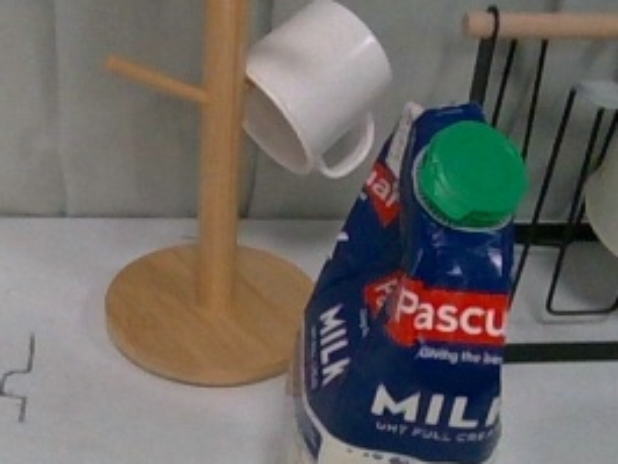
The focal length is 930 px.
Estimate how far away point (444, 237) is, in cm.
27.1
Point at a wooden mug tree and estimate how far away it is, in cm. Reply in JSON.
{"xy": [205, 314], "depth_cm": 52.2}
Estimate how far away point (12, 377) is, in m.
0.49
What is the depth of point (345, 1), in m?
0.53
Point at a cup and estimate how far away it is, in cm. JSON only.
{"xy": [317, 73], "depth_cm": 46.5}
